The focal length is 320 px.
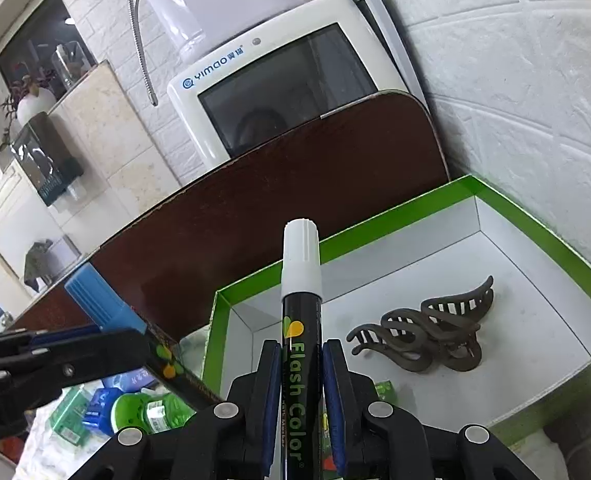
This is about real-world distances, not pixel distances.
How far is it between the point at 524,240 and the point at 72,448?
59.4 cm

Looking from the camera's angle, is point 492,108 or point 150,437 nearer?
point 150,437

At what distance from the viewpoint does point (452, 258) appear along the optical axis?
27.8 cm

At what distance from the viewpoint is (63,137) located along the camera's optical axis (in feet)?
2.261

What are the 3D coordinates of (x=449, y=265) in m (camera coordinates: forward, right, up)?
(0.273, 0.145, -0.023)

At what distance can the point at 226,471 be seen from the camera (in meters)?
0.060

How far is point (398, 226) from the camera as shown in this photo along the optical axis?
0.916ft

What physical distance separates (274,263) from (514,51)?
0.254 meters

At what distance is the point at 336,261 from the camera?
0.955ft

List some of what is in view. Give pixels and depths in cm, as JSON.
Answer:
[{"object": "white-capped marker", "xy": [302, 328], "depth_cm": 11.5}]

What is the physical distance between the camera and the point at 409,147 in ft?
0.842

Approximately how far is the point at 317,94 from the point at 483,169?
0.550 ft

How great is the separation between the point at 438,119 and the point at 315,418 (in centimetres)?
29.9

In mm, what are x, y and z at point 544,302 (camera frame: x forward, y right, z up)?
(186, 194, -45)

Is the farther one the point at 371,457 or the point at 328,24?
the point at 328,24

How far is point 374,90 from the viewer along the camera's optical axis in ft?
0.900

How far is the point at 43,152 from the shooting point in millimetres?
631

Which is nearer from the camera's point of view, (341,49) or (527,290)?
(527,290)
